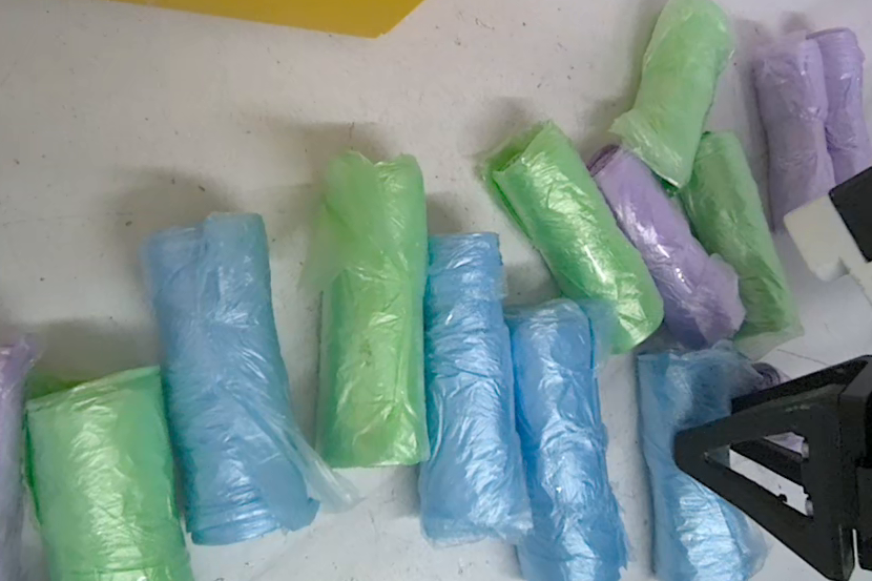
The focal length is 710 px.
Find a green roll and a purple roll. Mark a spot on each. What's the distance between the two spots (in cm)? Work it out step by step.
Green roll: at (535, 171), depth ≈ 30.6 cm
Purple roll: at (696, 281), depth ≈ 34.4 cm
Difference in the image plane ≈ 9.5 cm
Depth difference = 34.4 - 30.6 = 3.8 cm
Total distance = sqrt(difference in the image plane^2 + depth difference^2) = sqrt(9.5^2 + 3.8^2) = 10.2 cm
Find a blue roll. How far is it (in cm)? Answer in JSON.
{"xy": [472, 495], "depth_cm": 26.8}
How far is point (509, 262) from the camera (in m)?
0.327
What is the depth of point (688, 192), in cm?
37.7
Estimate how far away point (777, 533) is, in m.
0.288
